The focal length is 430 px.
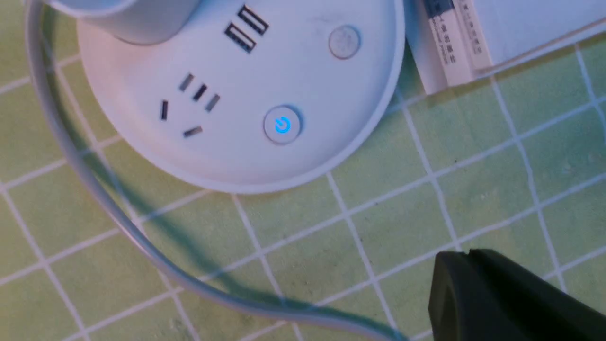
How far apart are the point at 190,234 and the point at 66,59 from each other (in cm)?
9.7

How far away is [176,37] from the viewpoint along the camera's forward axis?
0.553 feet

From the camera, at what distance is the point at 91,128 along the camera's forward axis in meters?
0.198

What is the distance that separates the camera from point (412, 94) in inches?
8.33

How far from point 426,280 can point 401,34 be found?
12.6 centimetres

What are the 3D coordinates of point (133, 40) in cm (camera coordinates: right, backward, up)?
(-6.2, -15.6, 4.9)

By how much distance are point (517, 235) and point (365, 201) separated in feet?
0.279

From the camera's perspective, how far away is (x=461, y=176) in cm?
22.0

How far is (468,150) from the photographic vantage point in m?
0.219

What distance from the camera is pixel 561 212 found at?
22.9cm

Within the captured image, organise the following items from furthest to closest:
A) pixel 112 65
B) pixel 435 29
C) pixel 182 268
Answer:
1. pixel 182 268
2. pixel 435 29
3. pixel 112 65

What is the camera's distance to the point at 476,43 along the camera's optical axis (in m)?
0.176

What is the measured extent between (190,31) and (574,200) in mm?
210

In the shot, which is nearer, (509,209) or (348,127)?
(348,127)

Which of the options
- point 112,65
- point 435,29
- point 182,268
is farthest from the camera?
point 182,268

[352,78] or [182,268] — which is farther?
[182,268]

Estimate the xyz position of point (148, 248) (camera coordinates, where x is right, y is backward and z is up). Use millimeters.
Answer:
(-71, -195, -33)

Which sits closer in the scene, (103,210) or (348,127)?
(348,127)

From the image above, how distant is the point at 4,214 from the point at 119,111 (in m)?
0.083

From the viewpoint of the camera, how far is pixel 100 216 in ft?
0.671

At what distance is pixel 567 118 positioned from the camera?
22.2cm

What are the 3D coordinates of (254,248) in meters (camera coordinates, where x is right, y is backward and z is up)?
(-0.025, -0.214, -0.036)

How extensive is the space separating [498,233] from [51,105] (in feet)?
0.745
